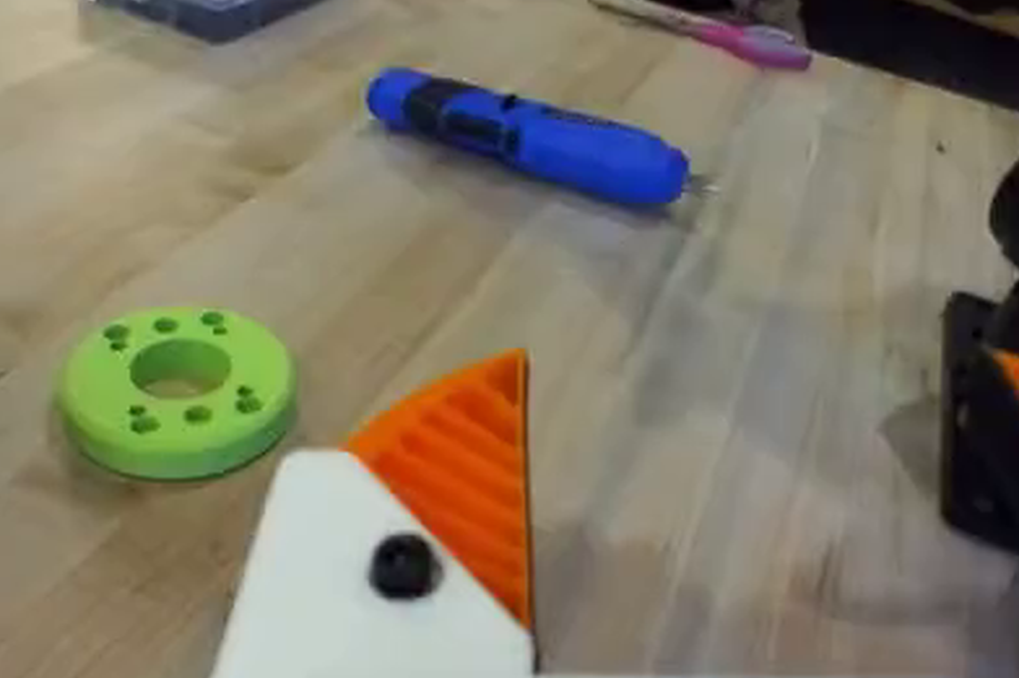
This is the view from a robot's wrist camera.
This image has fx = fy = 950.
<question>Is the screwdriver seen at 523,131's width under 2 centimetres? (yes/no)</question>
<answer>no</answer>
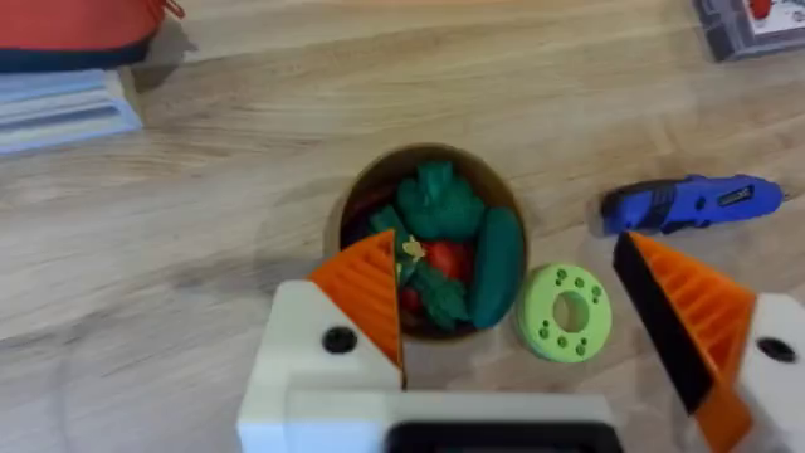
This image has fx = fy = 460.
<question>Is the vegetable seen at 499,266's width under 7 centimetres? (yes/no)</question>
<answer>yes</answer>
